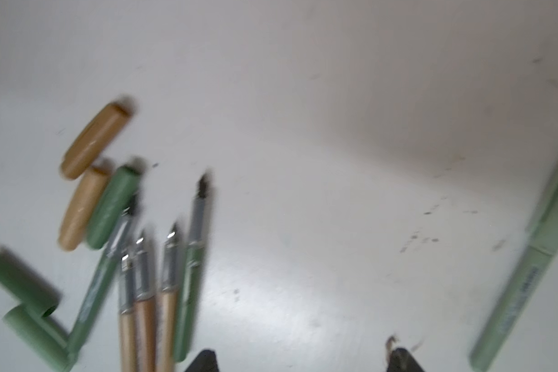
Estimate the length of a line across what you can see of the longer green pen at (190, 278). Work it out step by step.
Actual size: about 12.1 cm
Edges: (178, 362), (206, 179)
Size in pixels = sqrt((206 - 178)^2 + (362 - 179)^2) = 185 px
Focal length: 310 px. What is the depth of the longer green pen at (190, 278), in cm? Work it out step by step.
Distance = focal length * actual size / size in pixels = 310 * 12.1 / 185 = 20.3 cm
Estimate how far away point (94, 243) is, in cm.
20.4
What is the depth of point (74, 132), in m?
0.207
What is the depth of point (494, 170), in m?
0.180
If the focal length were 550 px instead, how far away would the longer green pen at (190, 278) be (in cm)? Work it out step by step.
Distance = focal length * actual size / size in pixels = 550 * 12.1 / 185 = 36.0 cm
